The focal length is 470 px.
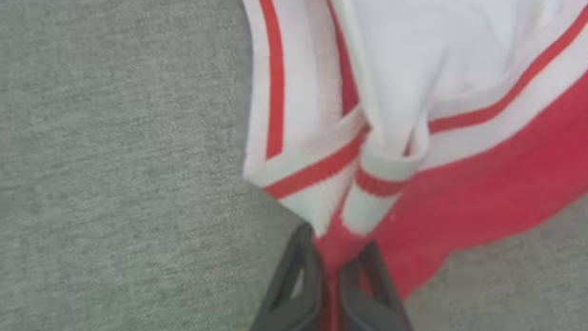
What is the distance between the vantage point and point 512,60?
12.1 cm

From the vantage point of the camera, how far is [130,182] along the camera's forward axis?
0.141 meters

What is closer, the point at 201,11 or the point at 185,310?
the point at 185,310

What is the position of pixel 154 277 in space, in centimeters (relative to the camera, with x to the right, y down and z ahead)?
(-3.8, 3.1, 13.3)

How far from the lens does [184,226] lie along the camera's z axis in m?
0.137

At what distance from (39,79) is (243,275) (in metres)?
0.086

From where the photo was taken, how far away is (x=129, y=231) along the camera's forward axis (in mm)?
136

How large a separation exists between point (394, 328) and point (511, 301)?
78 mm

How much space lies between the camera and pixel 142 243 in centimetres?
13.5

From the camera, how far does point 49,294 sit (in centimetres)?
13.2

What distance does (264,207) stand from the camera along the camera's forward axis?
13.8 cm

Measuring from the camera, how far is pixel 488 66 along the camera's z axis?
118mm

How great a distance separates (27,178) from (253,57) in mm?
74

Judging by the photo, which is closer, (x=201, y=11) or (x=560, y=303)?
(x=560, y=303)

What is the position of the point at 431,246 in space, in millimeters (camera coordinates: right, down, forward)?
(40, 23, 130)

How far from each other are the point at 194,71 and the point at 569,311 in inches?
5.35

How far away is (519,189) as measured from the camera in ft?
0.434

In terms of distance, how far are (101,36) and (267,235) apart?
82mm

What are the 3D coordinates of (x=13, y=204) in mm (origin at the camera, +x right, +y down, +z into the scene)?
(-77, 11, 139)

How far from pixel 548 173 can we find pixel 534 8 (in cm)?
4.8
